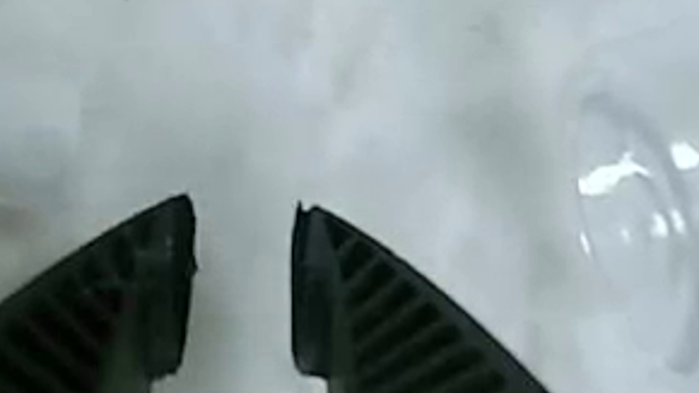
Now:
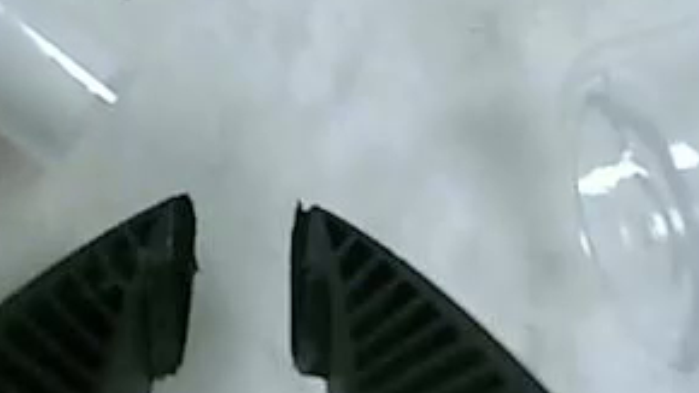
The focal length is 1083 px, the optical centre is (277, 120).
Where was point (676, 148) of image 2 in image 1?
[677, 148]
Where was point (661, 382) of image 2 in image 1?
[662, 380]
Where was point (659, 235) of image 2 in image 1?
[659, 235]
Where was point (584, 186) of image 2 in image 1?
[585, 186]
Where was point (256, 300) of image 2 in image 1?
[258, 298]
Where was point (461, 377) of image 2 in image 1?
on the gripper
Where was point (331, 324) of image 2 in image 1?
on the gripper
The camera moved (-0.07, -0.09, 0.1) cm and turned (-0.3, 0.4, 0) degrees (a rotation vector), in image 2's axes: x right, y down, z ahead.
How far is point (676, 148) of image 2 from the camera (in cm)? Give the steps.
Match in image 1: (677, 148)
Lens distortion: small
Corrected for the turn = (677, 148) rotated by (0.3, -0.4, 0) degrees = (668, 142)
Disparity in x = 668 - 676 = -8 px, too small to triangulate
Depth ≈ 16.1 cm
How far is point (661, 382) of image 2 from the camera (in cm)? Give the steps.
Match in image 1: (662, 380)
Lens distortion: small
Corrected for the turn = (662, 380) rotated by (0.3, -0.4, 0) degrees = (653, 373)
Disparity in y = 373 - 382 = -9 px, too small to triangulate
Depth ≈ 15.8 cm
